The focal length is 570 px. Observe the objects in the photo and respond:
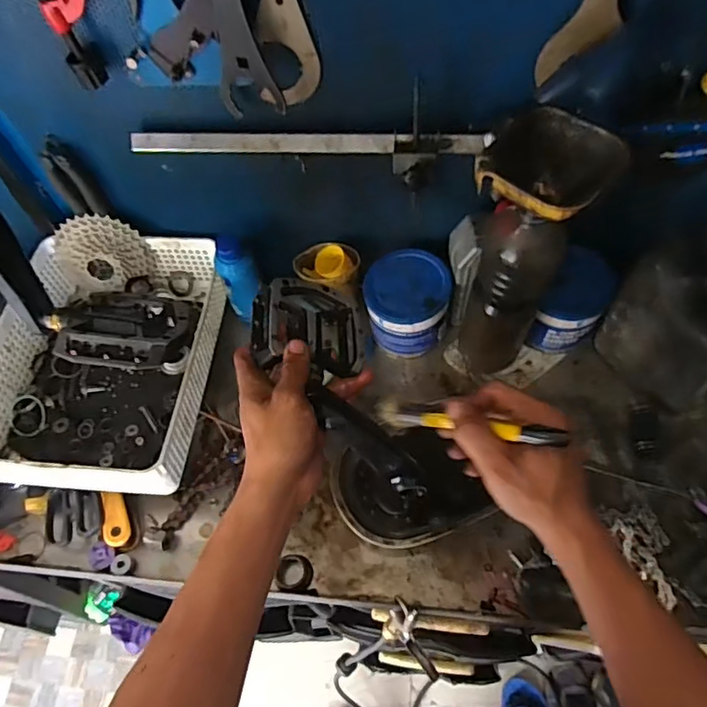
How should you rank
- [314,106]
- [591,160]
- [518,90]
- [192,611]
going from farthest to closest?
[314,106] → [518,90] → [591,160] → [192,611]

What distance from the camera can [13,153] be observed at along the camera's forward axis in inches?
26.61

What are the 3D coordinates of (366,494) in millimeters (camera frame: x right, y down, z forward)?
(15, 170, 656)

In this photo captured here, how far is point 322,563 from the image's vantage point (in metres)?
0.617

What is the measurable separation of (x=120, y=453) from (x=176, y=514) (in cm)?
9.8

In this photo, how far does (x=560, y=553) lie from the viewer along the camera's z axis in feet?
1.318

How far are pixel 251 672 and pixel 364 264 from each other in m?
1.106

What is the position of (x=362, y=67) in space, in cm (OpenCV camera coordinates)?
(0.7, -26.7, 56.1)

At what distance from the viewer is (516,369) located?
721 millimetres

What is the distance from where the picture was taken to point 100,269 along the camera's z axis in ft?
2.471

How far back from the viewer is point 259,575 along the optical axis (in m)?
0.397

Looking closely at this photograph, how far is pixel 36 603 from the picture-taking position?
117.0 centimetres

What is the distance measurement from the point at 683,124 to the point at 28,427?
29.57 inches

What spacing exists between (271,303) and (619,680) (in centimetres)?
39.4

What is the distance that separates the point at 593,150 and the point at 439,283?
0.231m

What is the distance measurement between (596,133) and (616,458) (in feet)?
1.184

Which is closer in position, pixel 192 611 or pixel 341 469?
pixel 192 611

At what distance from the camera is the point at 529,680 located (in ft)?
4.061

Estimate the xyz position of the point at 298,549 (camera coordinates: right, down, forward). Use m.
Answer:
(-0.063, 0.227, 0.628)

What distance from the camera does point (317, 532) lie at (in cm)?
63.5

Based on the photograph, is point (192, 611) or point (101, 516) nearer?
point (192, 611)

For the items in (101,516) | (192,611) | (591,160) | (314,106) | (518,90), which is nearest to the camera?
(192,611)
